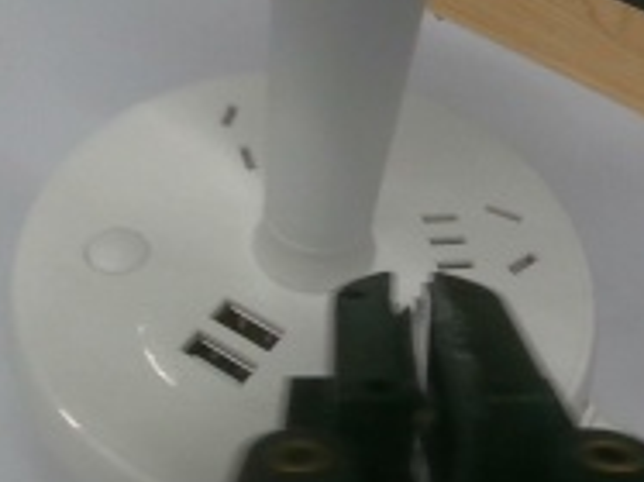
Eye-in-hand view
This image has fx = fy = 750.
Q: Hey, which is nearer the camera, the point at (156, 349) or the point at (36, 1)?
A: The point at (156, 349).
Q: Which one's further back, the point at (359, 459) or the point at (260, 105)?
A: The point at (260, 105).
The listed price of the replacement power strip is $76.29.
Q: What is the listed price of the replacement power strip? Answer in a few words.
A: It is $76.29.
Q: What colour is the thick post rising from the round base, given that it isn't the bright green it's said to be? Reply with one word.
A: White
Q: The round button located at (118, 253) — depth, in metres?
A: 0.145 meters.
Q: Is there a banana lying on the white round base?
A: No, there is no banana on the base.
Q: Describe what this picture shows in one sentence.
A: A dark gripper is held over a round white power-outlet base with a thick white post, socket slots, two USB ports and a round button.
